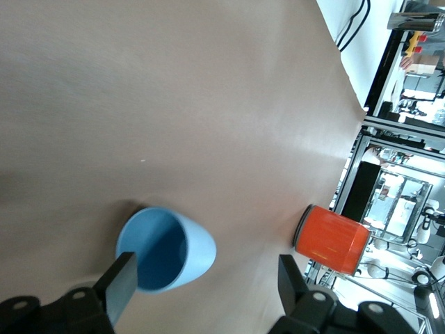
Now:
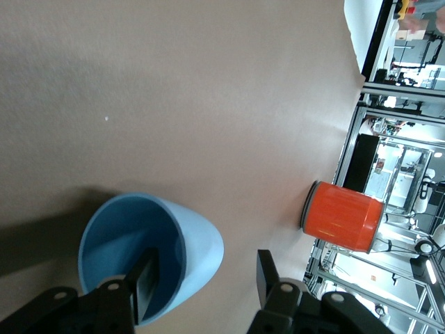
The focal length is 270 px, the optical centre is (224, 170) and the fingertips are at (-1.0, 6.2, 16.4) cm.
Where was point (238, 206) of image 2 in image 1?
[233, 222]
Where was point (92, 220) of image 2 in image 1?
[127, 224]
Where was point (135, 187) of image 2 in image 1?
[158, 203]
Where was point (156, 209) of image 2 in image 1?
[171, 219]
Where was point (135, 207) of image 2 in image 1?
[157, 216]
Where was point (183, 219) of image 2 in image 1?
[189, 228]
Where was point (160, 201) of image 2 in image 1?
[175, 214]
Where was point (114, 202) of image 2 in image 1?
[143, 212]
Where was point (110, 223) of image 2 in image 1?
[139, 226]
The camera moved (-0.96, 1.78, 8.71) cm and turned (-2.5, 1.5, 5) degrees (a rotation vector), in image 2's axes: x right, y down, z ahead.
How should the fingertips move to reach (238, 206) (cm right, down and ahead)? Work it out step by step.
In image 1: (233, 222)
Lens distortion: small
With the camera's turn undone = (233, 222) rotated by (2.5, -1.5, -5) degrees = (230, 209)
Parallax in x = 230 - 238 = -8 px, too small to triangulate
Estimated depth ≈ 39.2 cm
Right of the camera = (x - centre x) · depth / focal length = (238 - 224) · 39.2 / 270 = 2.0 cm
Down from the camera = (y - centre y) · depth / focal length = (206 - 170) · 39.2 / 270 = 5.2 cm
Offset = (right, down, depth) - fingertips = (2.0, 5.2, 39.2) - (-1.0, 6.2, 16.4) = (3.0, -1.0, 22.8) cm
Between the fingers? no
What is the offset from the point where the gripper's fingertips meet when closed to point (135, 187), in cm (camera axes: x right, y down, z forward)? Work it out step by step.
In image 1: (158, 203)
Lens distortion: small
With the camera's turn undone = (158, 203) rotated by (2.5, -1.5, -5) degrees = (153, 197)
Parallax in x = 153 - 135 = 18 px
Pixels from centre = 153 - 224 = -71 px
Depth = (focal length · move right - pixels from centre · move ahead) / parallax = (270 · (-0.96) - (-71) · 8.71) / 18 = (-259.2 - (-618.41)) / 18 = 359.21 / 18 = 20.0 cm
Right of the camera = (x - centre x) · depth / focal length = (135 - 224) · 20.0 / 270 = -6.6 cm
Down from the camera = (y - centre y) · depth / focal length = (187 - 170) · 20.0 / 270 = 1.3 cm
Offset = (right, down, depth) - fingertips = (-6.6, 1.3, 20.0) - (-1.0, 6.2, 16.4) = (-5.6, -4.9, 3.6) cm
Between the fingers? no
